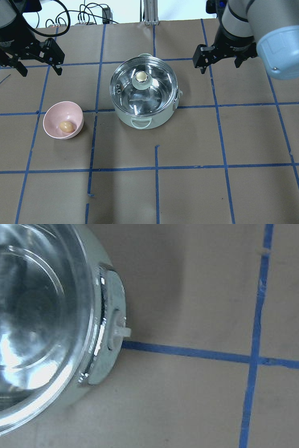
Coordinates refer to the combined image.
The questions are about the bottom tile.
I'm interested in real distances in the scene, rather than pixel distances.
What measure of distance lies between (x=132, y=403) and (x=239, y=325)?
159mm

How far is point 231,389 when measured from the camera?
1.439 feet

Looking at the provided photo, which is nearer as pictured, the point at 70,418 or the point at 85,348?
the point at 85,348

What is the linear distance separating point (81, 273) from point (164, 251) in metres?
0.149

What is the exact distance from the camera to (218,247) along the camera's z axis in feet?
1.438

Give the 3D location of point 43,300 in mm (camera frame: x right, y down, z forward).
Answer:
(-112, -38, 417)

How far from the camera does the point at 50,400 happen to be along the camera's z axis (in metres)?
0.320

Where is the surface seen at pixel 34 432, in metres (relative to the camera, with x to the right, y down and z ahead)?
(-0.137, 0.116, 0.463)

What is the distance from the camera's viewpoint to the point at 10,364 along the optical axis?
411 mm

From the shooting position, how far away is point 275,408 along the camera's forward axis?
0.434m

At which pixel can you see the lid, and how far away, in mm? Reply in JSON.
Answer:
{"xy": [13, 341], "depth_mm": 418}

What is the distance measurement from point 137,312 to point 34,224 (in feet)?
0.467

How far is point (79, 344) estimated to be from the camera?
1.061 feet

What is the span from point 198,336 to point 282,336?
0.334 feet

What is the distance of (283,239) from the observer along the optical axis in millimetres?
431

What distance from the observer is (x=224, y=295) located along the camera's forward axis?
0.438m

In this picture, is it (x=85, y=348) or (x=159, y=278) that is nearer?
(x=85, y=348)

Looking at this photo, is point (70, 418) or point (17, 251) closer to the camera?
point (17, 251)
